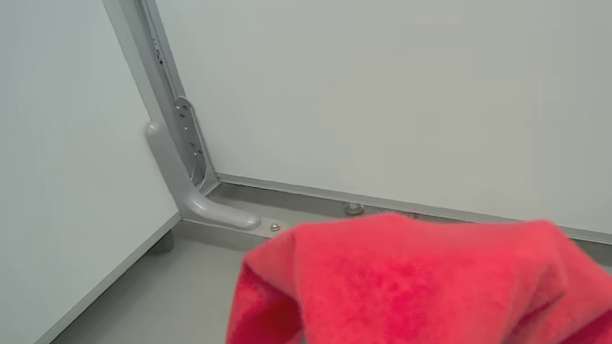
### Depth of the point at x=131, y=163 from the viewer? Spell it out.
twenty-eight inches

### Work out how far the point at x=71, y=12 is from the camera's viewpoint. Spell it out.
twenty-four inches

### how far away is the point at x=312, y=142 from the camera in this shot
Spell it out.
thirty inches

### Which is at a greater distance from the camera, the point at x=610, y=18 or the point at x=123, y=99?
the point at x=123, y=99

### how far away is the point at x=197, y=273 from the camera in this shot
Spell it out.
thirty-one inches

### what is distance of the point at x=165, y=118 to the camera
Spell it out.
thirty-two inches

